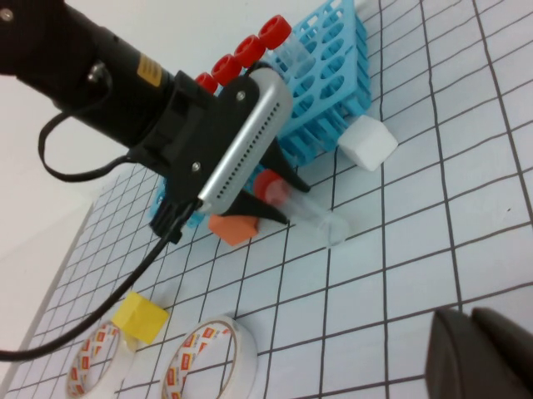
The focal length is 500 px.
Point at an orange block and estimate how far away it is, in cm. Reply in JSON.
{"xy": [234, 227], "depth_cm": 45.5}
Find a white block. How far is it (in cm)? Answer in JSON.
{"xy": [368, 144], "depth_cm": 39.2}
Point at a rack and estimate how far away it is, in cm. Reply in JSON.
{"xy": [333, 75], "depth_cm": 43.7}
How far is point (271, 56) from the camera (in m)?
0.476
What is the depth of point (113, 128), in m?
0.279
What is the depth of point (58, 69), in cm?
24.3
